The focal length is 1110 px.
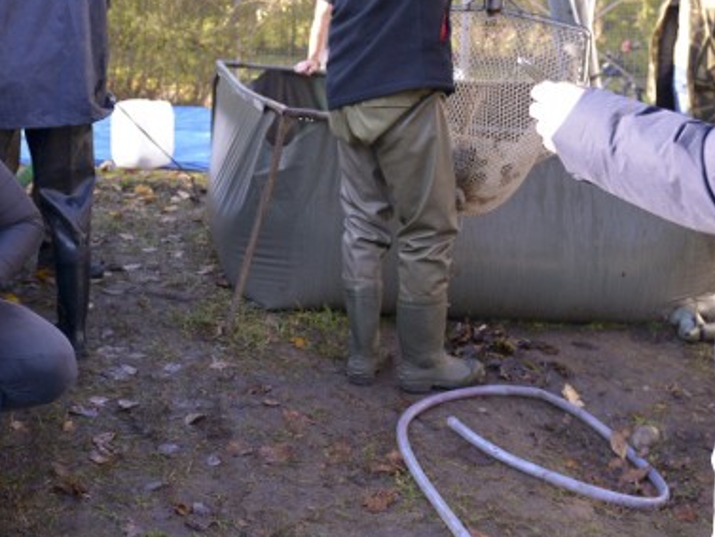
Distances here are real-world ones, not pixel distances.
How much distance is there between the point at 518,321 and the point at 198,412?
1.92 m

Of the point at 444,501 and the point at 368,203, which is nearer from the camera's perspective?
the point at 444,501

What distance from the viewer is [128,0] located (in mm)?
11876

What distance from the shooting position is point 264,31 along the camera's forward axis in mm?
12558

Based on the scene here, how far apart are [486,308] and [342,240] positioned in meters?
0.85

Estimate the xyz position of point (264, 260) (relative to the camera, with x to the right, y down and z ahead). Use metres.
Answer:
(-0.46, -0.04, 5.50)

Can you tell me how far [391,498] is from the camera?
4041mm

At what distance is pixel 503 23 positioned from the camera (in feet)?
16.3

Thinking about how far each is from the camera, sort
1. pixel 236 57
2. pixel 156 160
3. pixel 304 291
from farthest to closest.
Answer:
pixel 236 57 > pixel 156 160 > pixel 304 291

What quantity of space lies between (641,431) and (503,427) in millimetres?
540

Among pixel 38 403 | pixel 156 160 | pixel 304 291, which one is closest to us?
pixel 38 403

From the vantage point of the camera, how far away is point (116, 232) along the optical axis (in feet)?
22.8

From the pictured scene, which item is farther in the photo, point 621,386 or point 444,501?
point 621,386

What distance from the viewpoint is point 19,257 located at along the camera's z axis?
136 inches

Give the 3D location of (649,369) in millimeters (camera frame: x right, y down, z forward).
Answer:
(1355, 460, 5363)

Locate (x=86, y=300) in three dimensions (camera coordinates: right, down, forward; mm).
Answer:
(-1208, 143, 4902)

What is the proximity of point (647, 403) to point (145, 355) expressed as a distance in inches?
87.8

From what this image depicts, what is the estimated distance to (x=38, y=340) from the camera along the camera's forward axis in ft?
11.5

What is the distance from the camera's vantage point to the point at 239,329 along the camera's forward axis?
17.6 feet

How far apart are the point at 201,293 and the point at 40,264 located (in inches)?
38.2

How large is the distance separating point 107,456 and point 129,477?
168 millimetres

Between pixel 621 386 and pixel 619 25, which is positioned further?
pixel 619 25

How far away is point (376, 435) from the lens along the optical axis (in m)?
4.52
